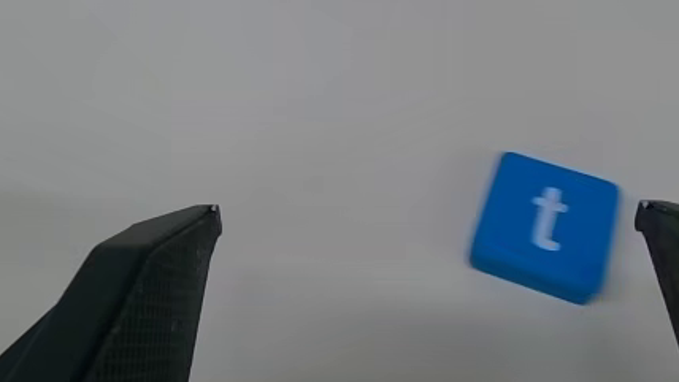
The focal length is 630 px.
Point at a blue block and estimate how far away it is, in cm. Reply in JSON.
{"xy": [544, 230], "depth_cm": 16.3}
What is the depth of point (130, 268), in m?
0.072
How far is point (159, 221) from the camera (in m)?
0.092
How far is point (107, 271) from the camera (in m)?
0.072
